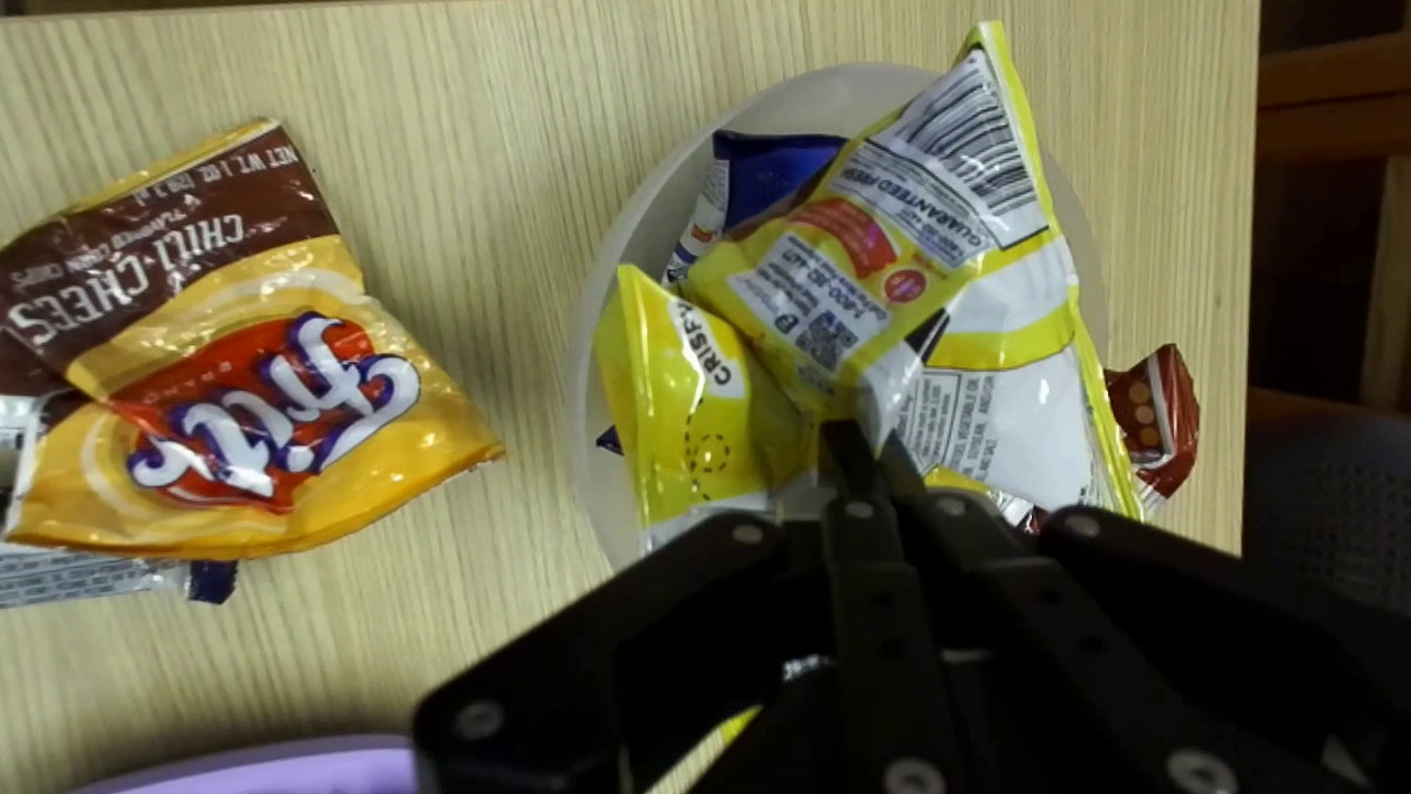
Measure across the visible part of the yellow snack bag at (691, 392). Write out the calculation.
Real size: about 3.3 cm
Opposite edges: (611, 413), (765, 373)
Apparent size = sqrt((765 - 611)^2 + (413 - 373)^2) = 159 px
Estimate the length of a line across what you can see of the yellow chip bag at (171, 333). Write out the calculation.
Real size: about 11.4 cm
Opposite edges: (99, 194), (284, 550)
Apparent size = sqrt((284 - 99)^2 + (550 - 194)^2) = 401 px
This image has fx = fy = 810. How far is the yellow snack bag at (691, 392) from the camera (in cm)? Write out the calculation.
Distance = focal length * real size / apparent size = 810 * 3.3 / 159 = 16.8 cm
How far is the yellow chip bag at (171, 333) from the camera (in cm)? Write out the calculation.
Distance = focal length * real size / apparent size = 810 * 11.4 / 401 = 23.0 cm
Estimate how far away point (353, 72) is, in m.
0.25
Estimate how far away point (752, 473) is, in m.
0.17
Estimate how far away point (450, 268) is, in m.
0.28
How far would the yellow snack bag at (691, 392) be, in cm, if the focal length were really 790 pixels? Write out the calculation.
Distance = focal length * real size / apparent size = 790 * 3.3 / 159 = 16.4 cm
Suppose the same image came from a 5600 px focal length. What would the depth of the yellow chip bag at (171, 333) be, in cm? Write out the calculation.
Distance = focal length * real size / apparent size = 5600 * 11.4 / 401 = 159.2 cm
